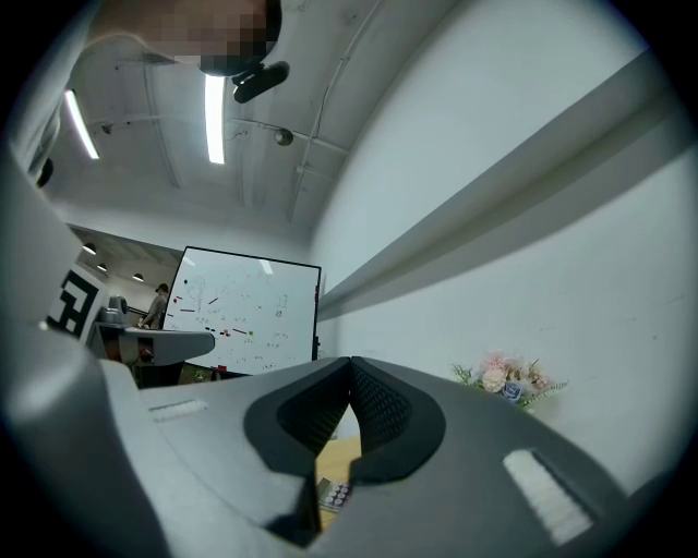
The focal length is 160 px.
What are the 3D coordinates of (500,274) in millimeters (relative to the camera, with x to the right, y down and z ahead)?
(404, 0, 360)

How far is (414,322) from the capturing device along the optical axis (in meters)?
0.618

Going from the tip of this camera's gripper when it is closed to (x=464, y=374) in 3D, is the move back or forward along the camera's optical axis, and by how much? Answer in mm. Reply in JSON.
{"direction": "forward", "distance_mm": 147}

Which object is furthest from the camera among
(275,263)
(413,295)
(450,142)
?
(275,263)

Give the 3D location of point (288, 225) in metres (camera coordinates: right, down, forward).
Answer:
(-1.142, -0.877, 2.747)

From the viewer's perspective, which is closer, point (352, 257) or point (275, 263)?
point (352, 257)

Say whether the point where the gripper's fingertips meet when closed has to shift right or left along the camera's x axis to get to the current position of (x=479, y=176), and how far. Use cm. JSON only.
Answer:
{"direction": "right", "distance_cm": 31.2}

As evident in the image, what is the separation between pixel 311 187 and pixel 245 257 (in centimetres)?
146.9

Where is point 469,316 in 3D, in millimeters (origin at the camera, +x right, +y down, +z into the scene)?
(350, 127, 422)

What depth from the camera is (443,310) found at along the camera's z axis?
1.681 ft

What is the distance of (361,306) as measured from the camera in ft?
3.392

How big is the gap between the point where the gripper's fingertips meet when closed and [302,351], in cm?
111.6

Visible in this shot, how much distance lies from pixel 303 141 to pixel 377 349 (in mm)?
2272

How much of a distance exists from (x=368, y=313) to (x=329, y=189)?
182.7 centimetres

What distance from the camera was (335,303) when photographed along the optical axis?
1481mm

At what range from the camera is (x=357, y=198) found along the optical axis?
3.404ft

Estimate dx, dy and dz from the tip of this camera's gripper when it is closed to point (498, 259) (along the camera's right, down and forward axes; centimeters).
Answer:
(41.6, -9.3, 26.1)

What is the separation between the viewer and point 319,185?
2067 millimetres

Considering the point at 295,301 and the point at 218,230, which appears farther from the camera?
the point at 218,230

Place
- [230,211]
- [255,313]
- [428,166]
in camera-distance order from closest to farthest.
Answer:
[428,166] → [255,313] → [230,211]

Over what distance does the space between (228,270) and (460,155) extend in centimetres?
146.3

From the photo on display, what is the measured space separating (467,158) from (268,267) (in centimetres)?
131.1

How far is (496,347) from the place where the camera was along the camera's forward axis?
1.069ft

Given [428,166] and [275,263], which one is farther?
[275,263]

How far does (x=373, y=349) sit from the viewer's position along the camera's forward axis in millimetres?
826

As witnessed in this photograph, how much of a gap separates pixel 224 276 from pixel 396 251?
120.3 cm

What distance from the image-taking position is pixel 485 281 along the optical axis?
39.6 cm
